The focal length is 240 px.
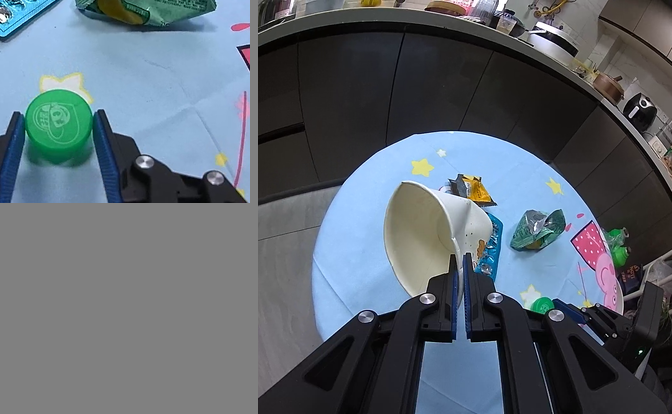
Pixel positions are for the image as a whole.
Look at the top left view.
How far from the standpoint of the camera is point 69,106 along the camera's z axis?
0.13 meters

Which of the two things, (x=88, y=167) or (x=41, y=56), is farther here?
(x=41, y=56)

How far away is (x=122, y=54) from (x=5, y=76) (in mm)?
84

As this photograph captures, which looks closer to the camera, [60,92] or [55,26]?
[60,92]

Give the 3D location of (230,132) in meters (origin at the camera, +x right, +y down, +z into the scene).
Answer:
(0.075, 0.024, 0.157)

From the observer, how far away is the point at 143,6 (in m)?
0.18

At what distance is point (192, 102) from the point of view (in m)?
0.16

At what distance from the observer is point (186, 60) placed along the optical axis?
17.9cm

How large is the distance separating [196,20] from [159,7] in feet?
0.14

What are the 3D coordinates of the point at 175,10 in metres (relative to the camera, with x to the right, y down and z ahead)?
(0.044, -0.070, 0.181)

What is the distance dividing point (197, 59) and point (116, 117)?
81 millimetres

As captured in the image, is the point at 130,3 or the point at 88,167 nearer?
the point at 88,167

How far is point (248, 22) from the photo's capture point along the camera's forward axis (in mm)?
215

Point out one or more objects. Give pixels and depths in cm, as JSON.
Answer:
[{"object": "green bottle cap", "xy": [58, 131], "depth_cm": 12.0}]

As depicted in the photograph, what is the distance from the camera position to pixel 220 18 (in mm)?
209

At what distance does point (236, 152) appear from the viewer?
0.15m

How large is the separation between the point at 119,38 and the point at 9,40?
8.5cm

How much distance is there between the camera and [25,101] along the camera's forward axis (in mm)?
143
